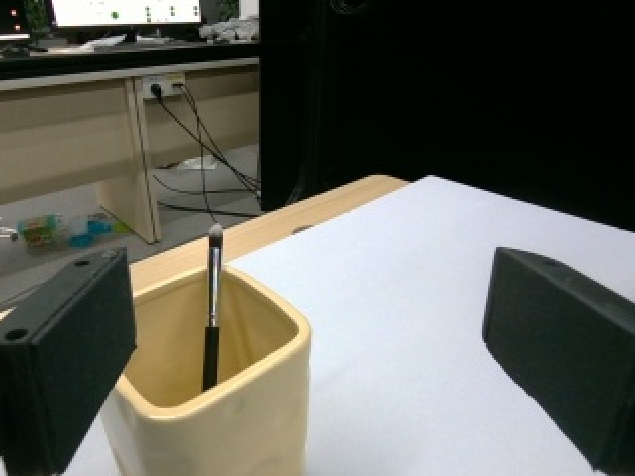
Q1. Which is nearer to us in this shot, the cup seen at <212, 398> or the brush seen at <212, 308>?
A1. the cup

Q2. Which is nearer to us in this shot, the surface at <280, 244> or the surface at <13, 157>?
A2. the surface at <280, 244>

Q3. Which is nearer to us in this shot, the surface at <509, 191> or the surface at <304, 444>?
A3. the surface at <304, 444>

Q4. Which is nearer to us in this shot, the surface at <121, 143> or the surface at <268, 412>?
A4. the surface at <268, 412>

Q5. How far back from the lens is the surface at <571, 448>? No need to be exact. Say it as you would aloud.
A5. two hundred seventy-eight millimetres

